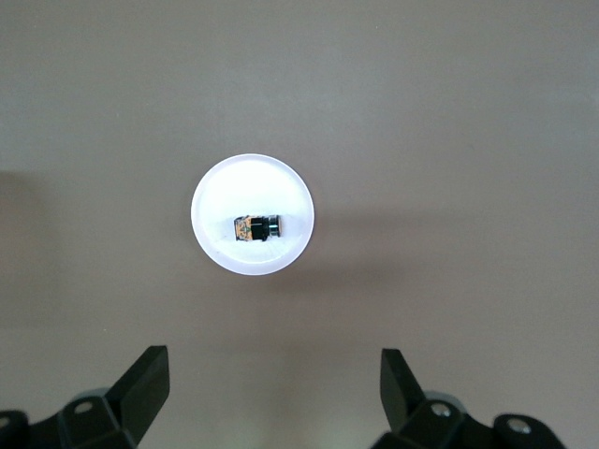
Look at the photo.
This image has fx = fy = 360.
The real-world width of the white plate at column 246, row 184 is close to 7.3 in.
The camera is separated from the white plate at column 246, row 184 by 21.8 in.
